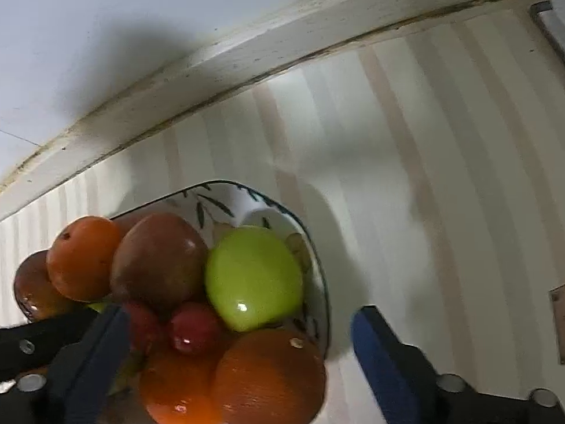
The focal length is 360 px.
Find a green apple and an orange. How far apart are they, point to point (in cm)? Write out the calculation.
Green apple: pixel (253, 273), depth ≈ 16.9 cm
Orange: pixel (269, 383), depth ≈ 13.6 cm
Gap in the image plane ≈ 4.2 cm
Depth gap = 16.9 − 13.6 = 3.3 cm
Total distance = √(gap in the image plane² + depth gap²) = √(4.2² + 3.3²) = 5.3 cm
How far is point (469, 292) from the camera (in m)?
0.17
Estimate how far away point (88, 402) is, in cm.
7.3
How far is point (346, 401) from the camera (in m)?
0.18
